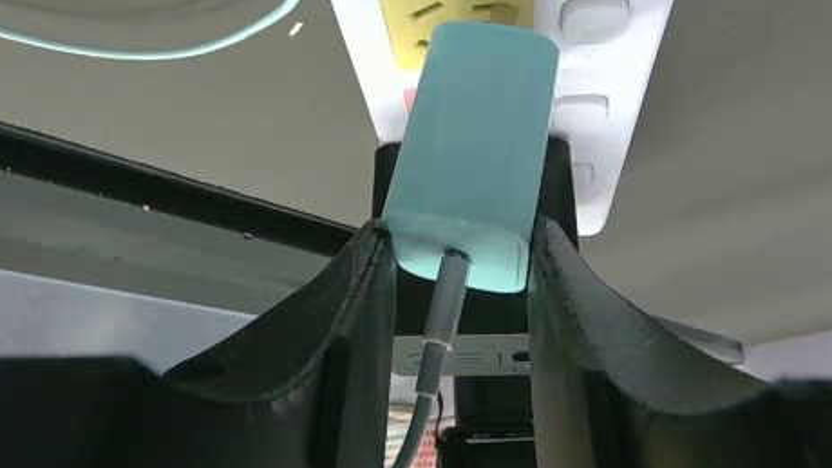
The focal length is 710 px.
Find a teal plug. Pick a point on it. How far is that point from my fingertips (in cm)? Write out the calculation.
Where the fingertips would meet: at (460, 233), depth ~ 14.9 cm
Teal plug: at (469, 168), depth ~ 12.8 cm
Forward = object depth - fingertip depth = 12.8 - 14.9 = -2.1 cm
Right of the fingertips ~ 0.1 cm
Down from the fingertips ~ -1.4 cm
Total distance = sqrt(forward**2 + right**2 + down**2) = sqrt((-2.1)**2 + 0.1**2 + (-1.4)**2) = 2.5 cm
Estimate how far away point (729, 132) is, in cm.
27.8
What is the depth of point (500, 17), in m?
0.161
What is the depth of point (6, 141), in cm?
28.6
